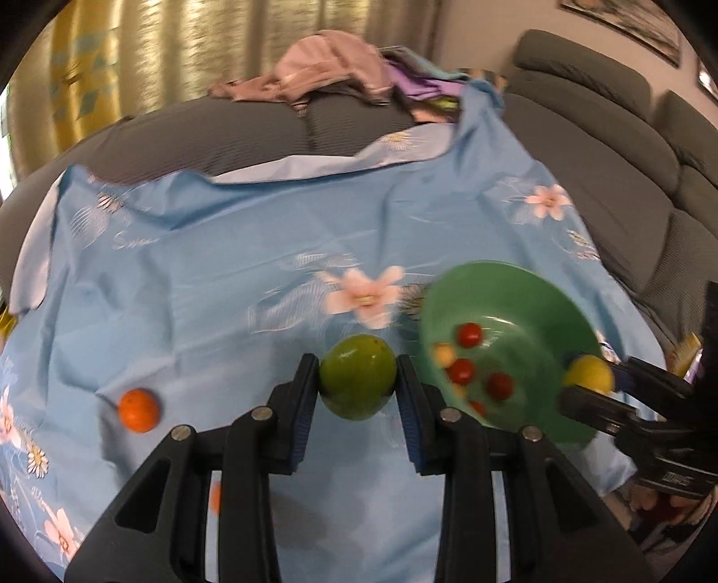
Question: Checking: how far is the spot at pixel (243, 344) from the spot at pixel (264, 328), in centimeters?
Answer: Roughly 2.6 centimeters.

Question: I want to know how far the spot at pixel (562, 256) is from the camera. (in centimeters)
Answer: 46.6 centimeters, roughly.

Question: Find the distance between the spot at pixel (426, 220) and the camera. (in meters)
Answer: The spot at pixel (426, 220) sits about 0.465 meters away.

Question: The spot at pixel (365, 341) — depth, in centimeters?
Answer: Roughly 10.8 centimeters from the viewpoint.

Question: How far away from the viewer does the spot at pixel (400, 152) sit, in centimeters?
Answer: I'd estimate 52.7 centimeters.

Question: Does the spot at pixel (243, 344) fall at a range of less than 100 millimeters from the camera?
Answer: No.

